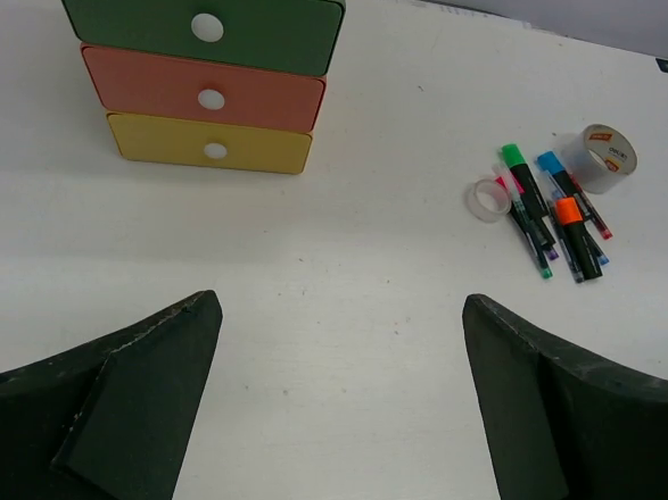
I need to move sideways to line up with the green plastic top drawer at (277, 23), and the move is 53 millimetres left.
For the fingertips to be even with the green plastic top drawer, the arm must advance 246 millimetres.
